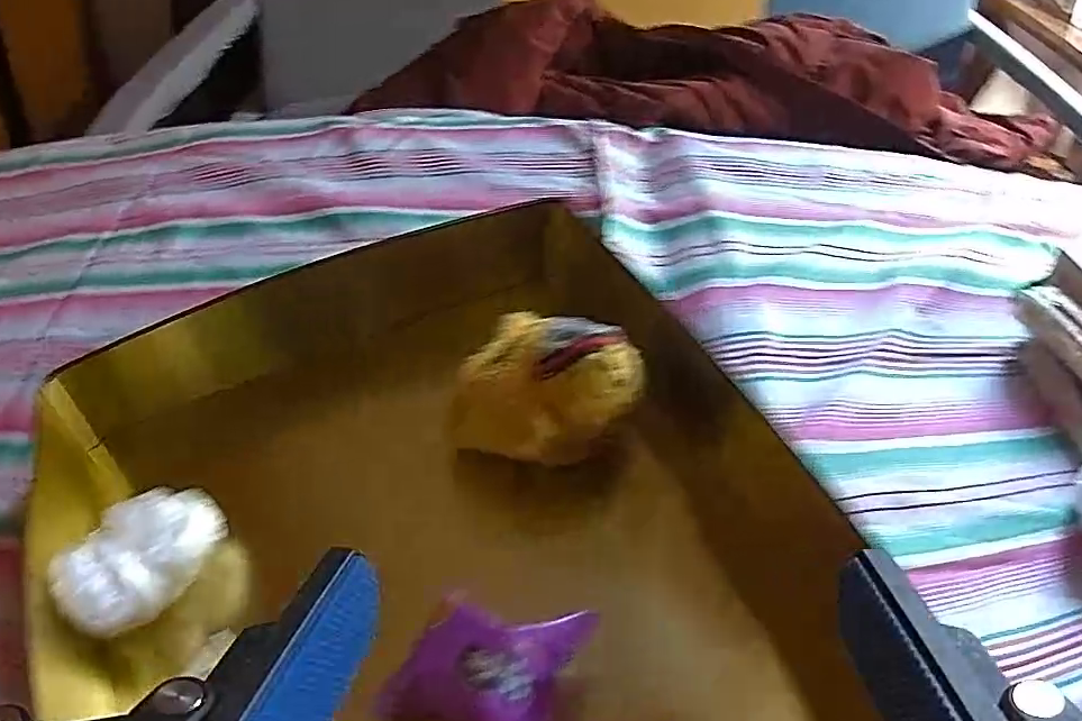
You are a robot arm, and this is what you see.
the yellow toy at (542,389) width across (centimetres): 7.1
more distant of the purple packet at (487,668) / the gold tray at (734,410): gold tray
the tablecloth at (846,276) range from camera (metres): 0.386
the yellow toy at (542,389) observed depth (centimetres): 25.5
